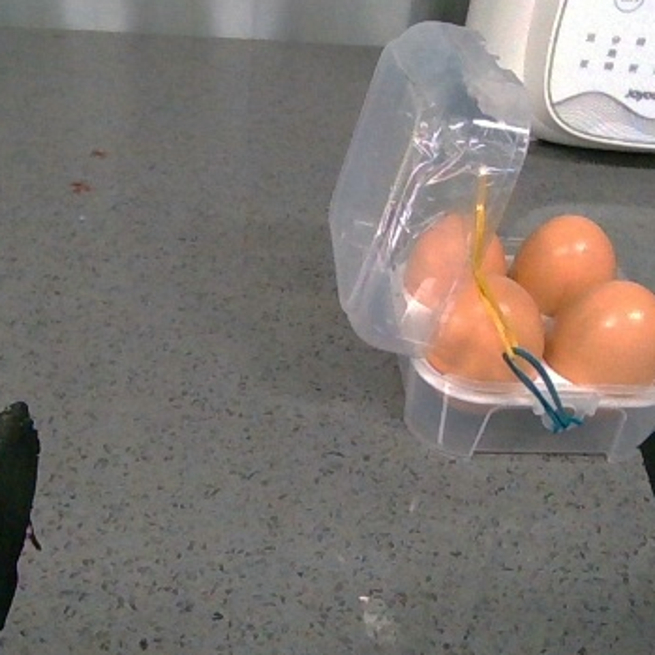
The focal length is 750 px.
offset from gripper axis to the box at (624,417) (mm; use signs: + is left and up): -111, -101
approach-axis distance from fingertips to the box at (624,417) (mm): 119
